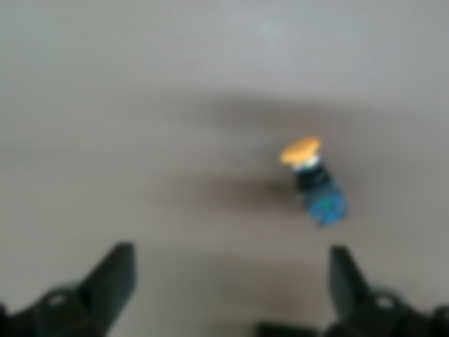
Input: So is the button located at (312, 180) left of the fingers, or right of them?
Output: Right, judging by the image.
